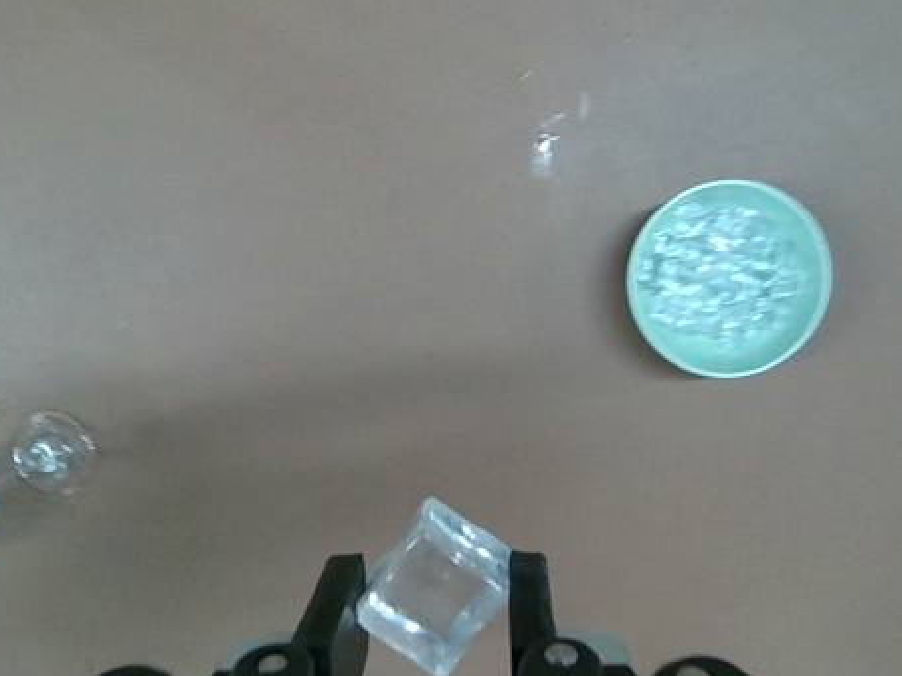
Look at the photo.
How wide is the pale green bowl, so I know how far to open the claw?
(A) 20.6 centimetres (B) 13.8 centimetres
Answer: (B)
How far does the pale green bowl lie from the point of view of this shot?
(A) 162.1 centimetres (B) 112.8 centimetres (C) 78.4 centimetres (D) 54.6 centimetres
Answer: (D)
